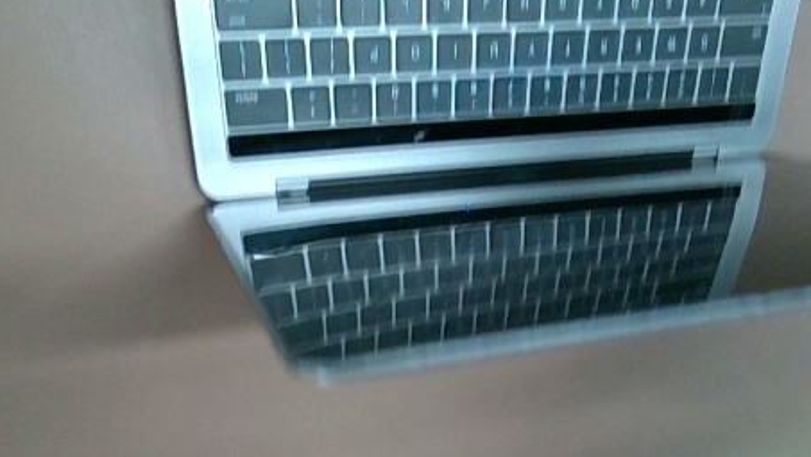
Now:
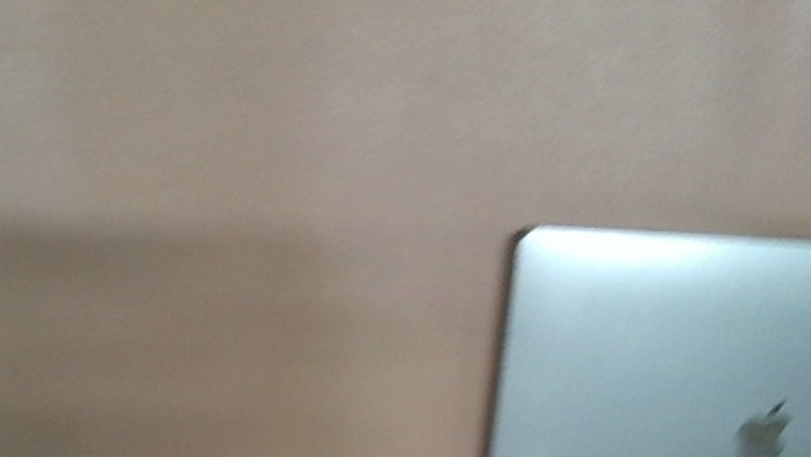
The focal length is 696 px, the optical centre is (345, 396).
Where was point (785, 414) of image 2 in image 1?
out of view
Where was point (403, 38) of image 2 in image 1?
out of view
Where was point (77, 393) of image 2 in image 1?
out of view
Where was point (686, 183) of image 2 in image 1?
out of view
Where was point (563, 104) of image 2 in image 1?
out of view
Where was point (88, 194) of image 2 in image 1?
out of view
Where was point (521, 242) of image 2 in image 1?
out of view
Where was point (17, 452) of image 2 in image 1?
out of view
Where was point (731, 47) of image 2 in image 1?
out of view
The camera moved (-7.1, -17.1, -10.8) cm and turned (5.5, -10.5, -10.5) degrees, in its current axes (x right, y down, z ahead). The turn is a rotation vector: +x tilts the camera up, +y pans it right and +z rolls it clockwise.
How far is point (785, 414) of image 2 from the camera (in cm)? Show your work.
Match in image 1: out of view, so can't triangulate
Depth ≈ 39.6 cm
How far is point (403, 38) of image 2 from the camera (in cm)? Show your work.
Match in image 1: out of view, so can't triangulate
Depth ≈ 32.4 cm
